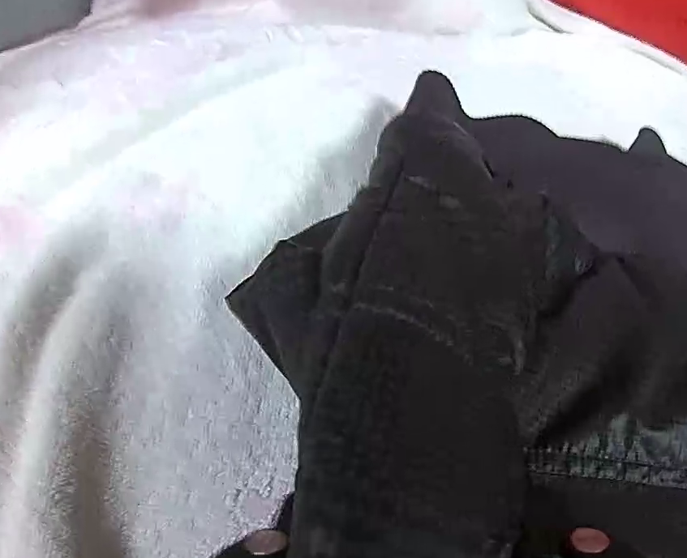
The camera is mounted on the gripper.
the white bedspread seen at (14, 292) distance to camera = 17.9 centimeters
